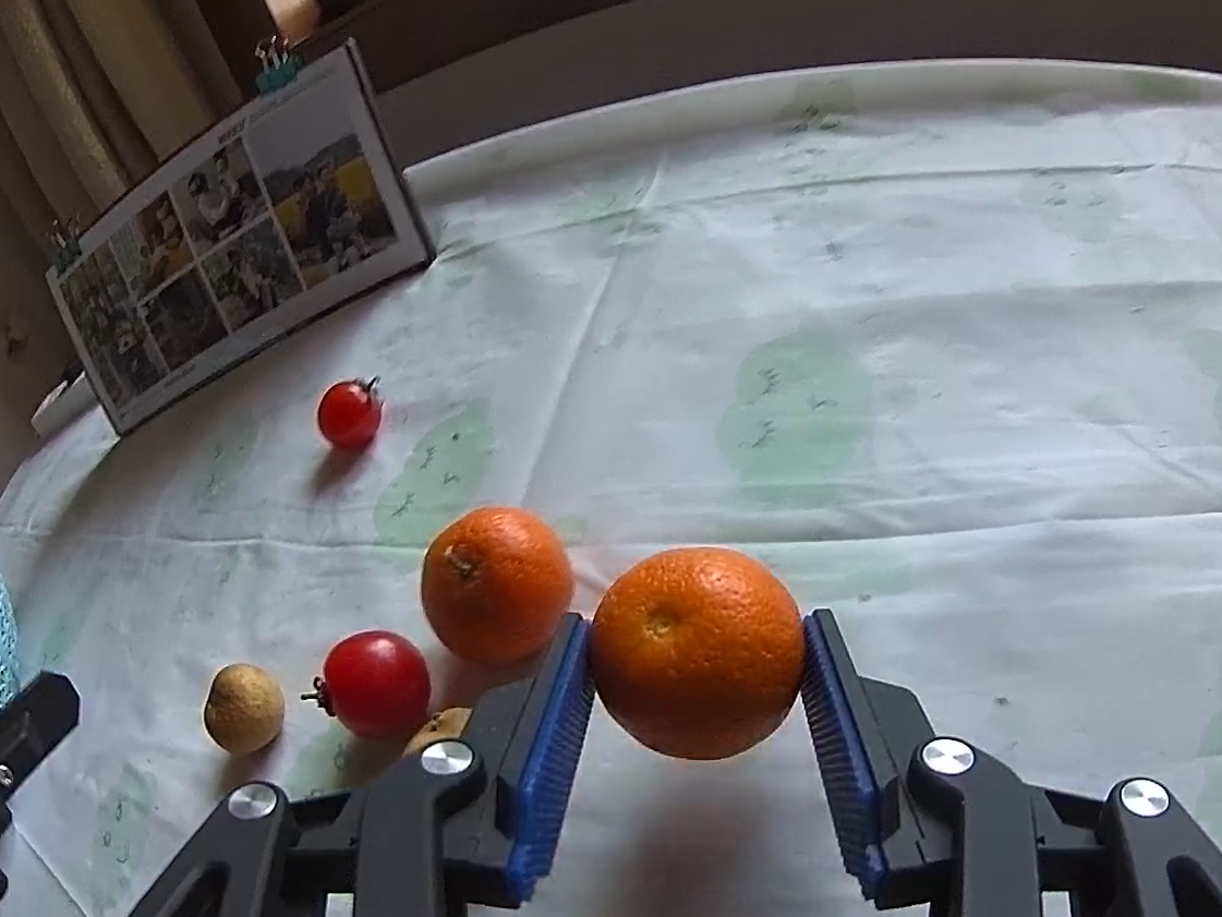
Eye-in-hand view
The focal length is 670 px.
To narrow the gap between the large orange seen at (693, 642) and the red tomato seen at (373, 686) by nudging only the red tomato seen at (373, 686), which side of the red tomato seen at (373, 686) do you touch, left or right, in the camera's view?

left

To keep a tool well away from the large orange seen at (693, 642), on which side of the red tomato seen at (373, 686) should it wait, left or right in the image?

left

